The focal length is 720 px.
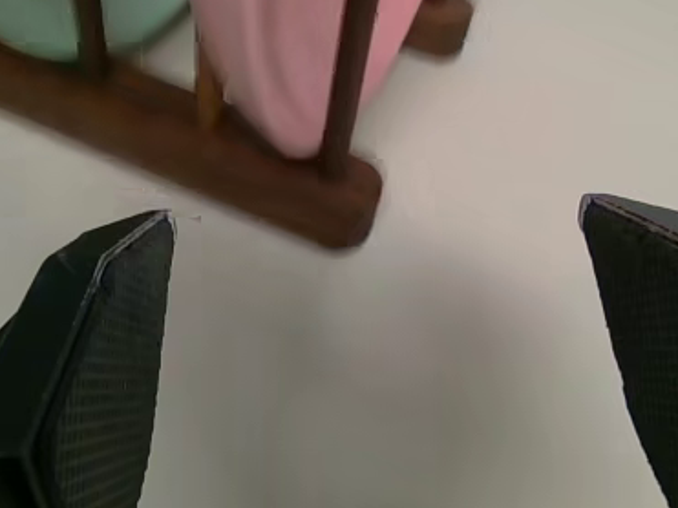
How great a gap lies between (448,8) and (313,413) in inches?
5.86

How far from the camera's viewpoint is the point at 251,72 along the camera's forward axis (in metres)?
0.132

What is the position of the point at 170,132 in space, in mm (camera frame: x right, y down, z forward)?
(-46, -33, 195)

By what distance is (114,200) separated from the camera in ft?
0.655

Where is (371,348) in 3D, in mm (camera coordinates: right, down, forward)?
(8, 22, 177)

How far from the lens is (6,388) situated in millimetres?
63

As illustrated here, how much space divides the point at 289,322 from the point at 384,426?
36 millimetres

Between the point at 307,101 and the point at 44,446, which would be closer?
the point at 44,446

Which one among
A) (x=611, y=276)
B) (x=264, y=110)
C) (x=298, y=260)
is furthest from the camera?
(x=298, y=260)

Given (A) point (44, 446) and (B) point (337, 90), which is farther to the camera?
(B) point (337, 90)

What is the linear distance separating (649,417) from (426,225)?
11.9 cm

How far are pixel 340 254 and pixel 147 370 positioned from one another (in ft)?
0.369

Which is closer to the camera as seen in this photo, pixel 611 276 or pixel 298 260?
pixel 611 276

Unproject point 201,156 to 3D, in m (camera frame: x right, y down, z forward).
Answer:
(-0.037, -0.026, 0.192)

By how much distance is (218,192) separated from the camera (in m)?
0.196

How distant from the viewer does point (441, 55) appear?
25.3cm

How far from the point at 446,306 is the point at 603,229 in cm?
9.0

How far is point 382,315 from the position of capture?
18.4 cm

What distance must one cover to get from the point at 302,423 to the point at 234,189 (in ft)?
0.218

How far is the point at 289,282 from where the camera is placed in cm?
18.9

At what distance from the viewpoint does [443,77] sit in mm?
247

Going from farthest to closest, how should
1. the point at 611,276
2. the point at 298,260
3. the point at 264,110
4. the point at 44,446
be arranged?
1. the point at 298,260
2. the point at 264,110
3. the point at 611,276
4. the point at 44,446

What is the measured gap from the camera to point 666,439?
8.3 cm
